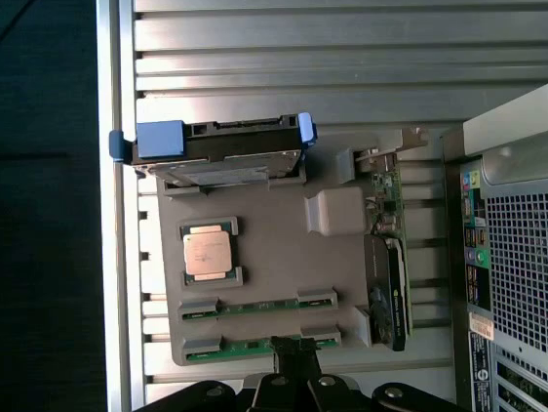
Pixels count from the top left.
lens-to-spot at pixel (316, 50) distance (meters): 0.39
lens-to-grey tray near (277, 259) distance (meters): 0.37
camera depth of the ram near (243, 349) (meters): 0.35
the spot at pixel (92, 162) behind the spot at pixel (176, 157) (depth) (meters): 1.01
farther one between the spot at pixel (368, 338) and the spot at pixel (138, 6): spot at pixel (138, 6)
camera-to-spot at pixel (390, 195) distance (meters): 0.31
line length the ram near (243, 349) to the grey tray near (277, 259) (meters): 0.09
estimated depth of the spot at pixel (547, 401) (meters): 0.28
